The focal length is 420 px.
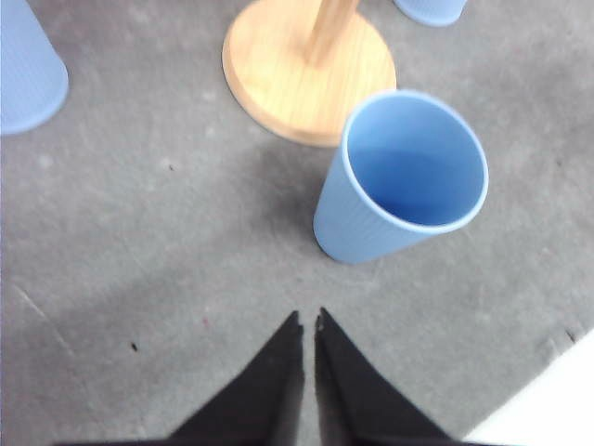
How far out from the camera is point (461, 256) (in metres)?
0.34

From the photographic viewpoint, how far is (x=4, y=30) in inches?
9.37

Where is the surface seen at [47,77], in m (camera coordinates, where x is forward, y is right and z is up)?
(0.286, -0.176, 0.098)

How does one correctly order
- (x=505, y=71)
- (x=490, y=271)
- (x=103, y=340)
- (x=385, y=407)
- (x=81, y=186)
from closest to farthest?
(x=385, y=407)
(x=103, y=340)
(x=81, y=186)
(x=490, y=271)
(x=505, y=71)

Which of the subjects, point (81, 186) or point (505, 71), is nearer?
point (81, 186)

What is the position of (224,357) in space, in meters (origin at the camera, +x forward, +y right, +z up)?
(0.267, -0.054, -0.085)

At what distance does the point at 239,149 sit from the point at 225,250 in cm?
8.3

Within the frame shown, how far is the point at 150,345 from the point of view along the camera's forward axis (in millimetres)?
259

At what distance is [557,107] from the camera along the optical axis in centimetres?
43.0

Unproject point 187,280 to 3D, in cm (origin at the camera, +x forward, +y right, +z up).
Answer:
(27.9, -8.0, -3.8)

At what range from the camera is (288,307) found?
0.946 feet

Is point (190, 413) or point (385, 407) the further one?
point (190, 413)

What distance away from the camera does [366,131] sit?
252 mm

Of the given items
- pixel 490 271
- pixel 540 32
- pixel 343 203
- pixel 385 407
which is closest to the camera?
pixel 385 407

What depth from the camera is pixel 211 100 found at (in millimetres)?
334

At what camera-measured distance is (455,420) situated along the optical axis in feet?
0.94

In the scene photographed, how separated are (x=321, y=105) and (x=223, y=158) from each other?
0.300 feet

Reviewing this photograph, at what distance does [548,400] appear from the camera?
0.31 meters

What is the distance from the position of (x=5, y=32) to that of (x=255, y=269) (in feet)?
0.67

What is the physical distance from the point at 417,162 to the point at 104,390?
0.23 metres

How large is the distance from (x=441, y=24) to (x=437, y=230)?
1.029 feet

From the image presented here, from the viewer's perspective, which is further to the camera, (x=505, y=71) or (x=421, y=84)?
(x=505, y=71)

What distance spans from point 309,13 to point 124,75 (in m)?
0.17
